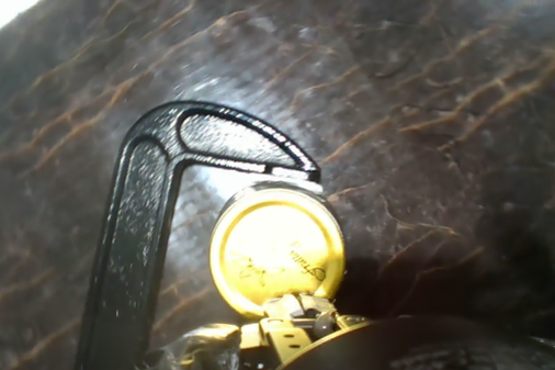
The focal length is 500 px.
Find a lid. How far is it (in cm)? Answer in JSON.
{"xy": [275, 253], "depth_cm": 25.7}
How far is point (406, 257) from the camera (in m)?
0.335
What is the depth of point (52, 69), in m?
0.368
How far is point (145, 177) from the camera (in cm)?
34.8
